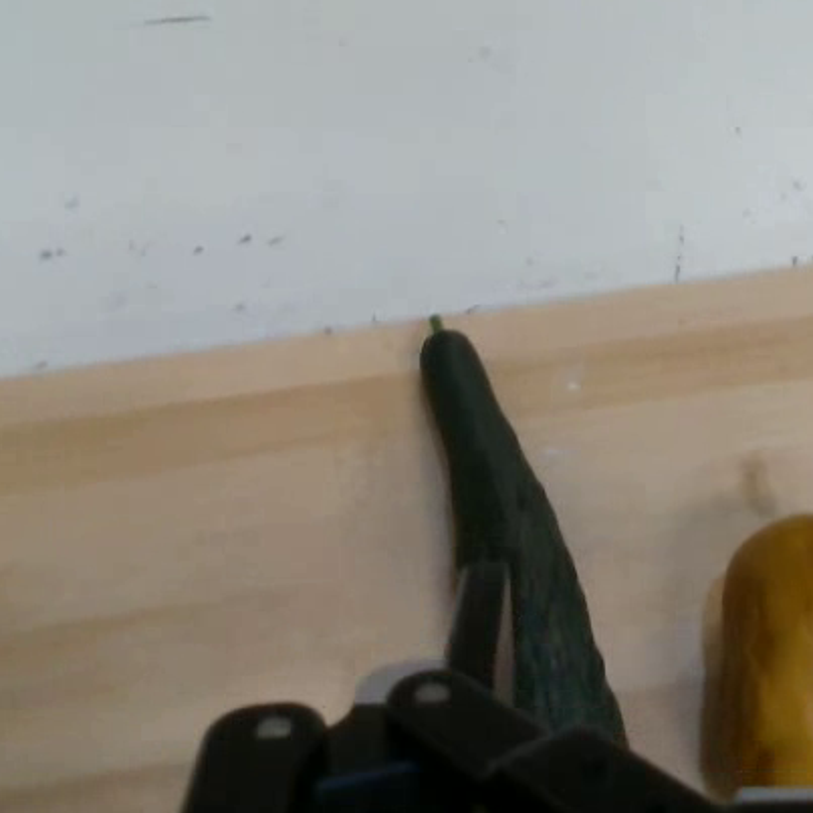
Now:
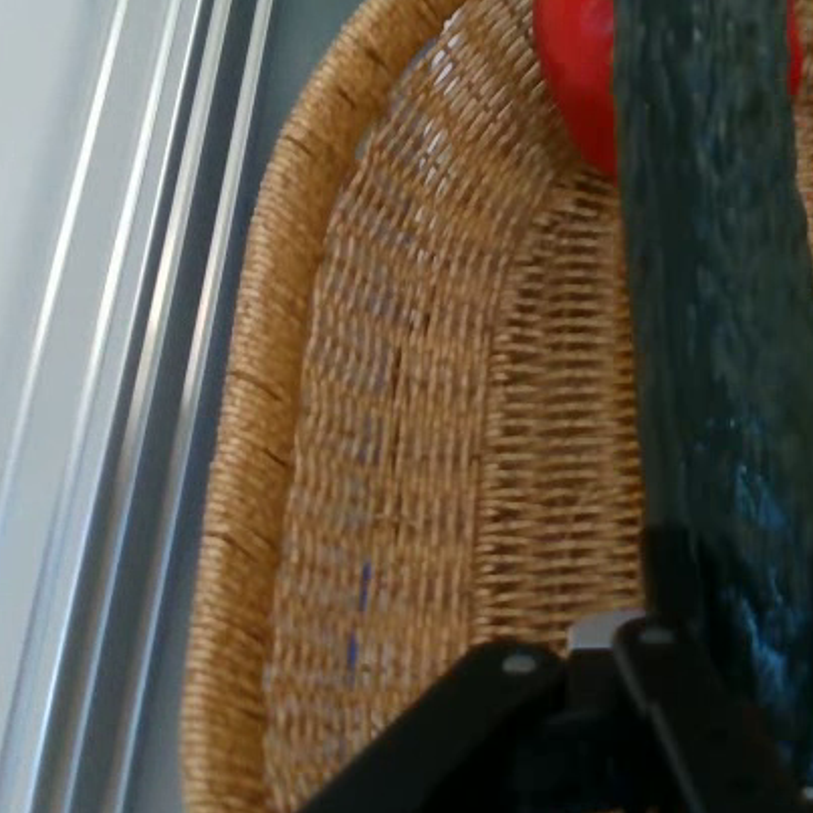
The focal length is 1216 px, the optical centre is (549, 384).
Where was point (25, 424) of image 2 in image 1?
out of view
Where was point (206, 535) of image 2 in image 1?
out of view
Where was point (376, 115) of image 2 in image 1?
out of view
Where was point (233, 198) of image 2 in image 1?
out of view
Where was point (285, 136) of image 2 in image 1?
out of view
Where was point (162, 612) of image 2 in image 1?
out of view
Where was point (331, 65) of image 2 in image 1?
out of view
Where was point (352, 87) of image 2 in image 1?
out of view
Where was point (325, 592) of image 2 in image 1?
out of view
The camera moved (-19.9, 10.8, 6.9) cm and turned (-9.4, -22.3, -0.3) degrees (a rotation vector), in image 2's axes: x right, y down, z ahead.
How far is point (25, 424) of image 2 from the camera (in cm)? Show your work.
Same point in image 1: out of view, so can't triangulate
Depth ≈ 45.8 cm
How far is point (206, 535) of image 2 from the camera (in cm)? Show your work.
Same point in image 1: out of view, so can't triangulate
Depth ≈ 30.3 cm
